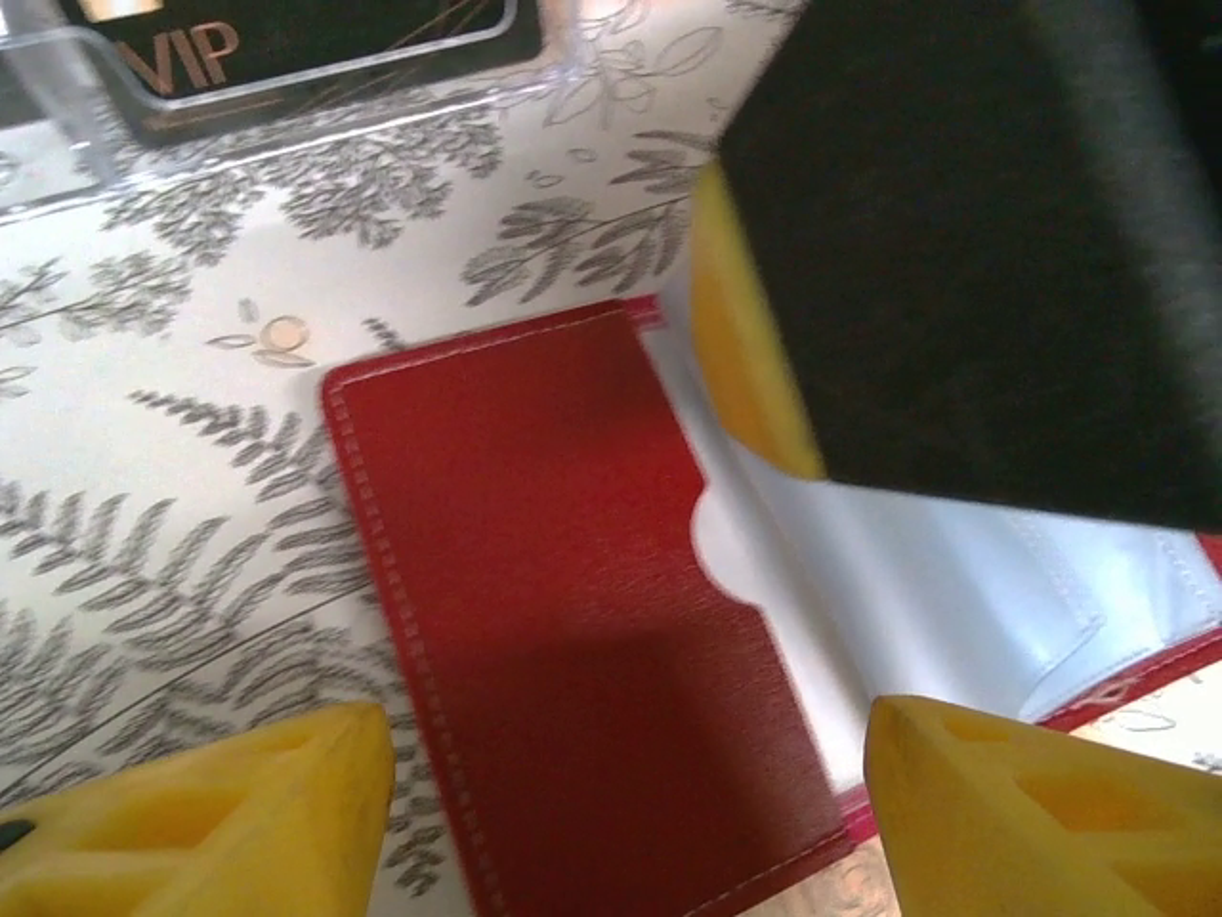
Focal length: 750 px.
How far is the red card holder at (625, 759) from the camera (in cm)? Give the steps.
True size ≈ 5.4 cm
Edges: (408, 680), (715, 587)
Size in the image = √((715 - 408)² + (680 - 587)²) = 321 px
Depth = focal length × true size / size in the image = 750 × 5.4 / 321 = 12.6 cm
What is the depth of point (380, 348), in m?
0.142
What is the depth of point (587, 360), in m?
0.141
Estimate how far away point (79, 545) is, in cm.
12.6
